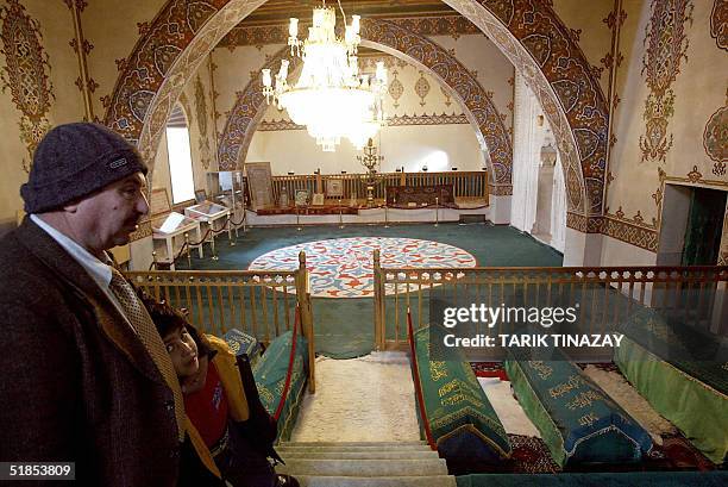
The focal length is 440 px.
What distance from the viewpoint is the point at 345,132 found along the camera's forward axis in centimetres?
509

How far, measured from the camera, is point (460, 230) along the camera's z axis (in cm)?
1096

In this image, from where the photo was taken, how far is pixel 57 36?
5430 millimetres

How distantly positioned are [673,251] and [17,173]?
7445 millimetres

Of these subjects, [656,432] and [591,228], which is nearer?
[656,432]

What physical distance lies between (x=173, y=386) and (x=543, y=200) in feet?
32.5

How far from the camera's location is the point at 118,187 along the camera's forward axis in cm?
96

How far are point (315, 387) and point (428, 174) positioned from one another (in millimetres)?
10618

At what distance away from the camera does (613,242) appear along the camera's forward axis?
6.00 metres

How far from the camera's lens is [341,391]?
3.97m

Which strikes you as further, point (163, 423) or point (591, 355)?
point (591, 355)

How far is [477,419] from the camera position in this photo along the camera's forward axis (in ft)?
8.43

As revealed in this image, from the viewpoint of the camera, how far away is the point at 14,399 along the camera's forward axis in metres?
0.78

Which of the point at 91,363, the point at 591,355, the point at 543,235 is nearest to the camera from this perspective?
the point at 91,363

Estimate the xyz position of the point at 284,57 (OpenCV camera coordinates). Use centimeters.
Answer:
(-199, -467, 1096)

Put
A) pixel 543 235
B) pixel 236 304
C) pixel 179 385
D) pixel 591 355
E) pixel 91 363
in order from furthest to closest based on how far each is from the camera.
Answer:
1. pixel 543 235
2. pixel 236 304
3. pixel 591 355
4. pixel 179 385
5. pixel 91 363

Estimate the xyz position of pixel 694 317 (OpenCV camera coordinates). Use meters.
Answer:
(3.36, 0.75, 4.43)

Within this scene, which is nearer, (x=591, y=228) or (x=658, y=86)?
(x=658, y=86)

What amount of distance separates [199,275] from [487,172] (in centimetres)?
1004

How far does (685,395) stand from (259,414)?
3084mm

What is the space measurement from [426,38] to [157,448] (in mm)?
10812

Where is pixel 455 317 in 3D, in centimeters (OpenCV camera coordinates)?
(97, 78, 462)

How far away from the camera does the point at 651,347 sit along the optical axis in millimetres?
3684
